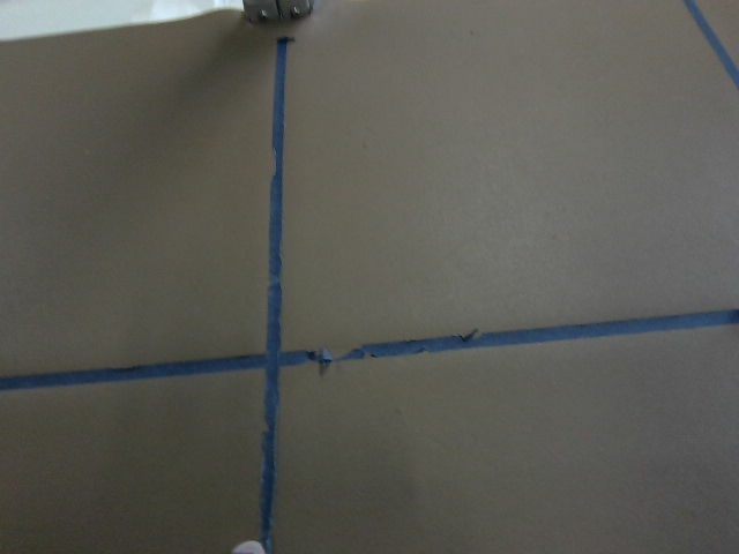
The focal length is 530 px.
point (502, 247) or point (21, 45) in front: Point (502, 247).
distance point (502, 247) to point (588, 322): 0.074 metres.
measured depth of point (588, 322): 0.343 metres.
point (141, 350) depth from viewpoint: 0.352 metres.
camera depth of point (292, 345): 0.347 metres.
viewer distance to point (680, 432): 0.310 metres.
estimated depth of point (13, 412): 0.339 metres.
